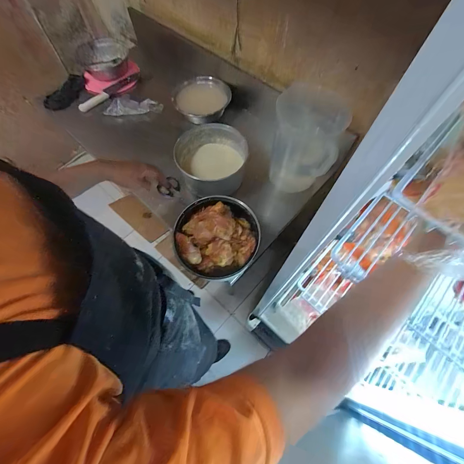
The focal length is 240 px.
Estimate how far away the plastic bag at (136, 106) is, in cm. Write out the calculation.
Edge pixels: (103, 111), (162, 105)
True size ≈ 25.8 cm
Apparent size = √((162 − 103)² + (111 − 105)²) = 59 px
Depth = focal length × true size / apparent size = 240 × 25.8 / 59 = 104.9 cm
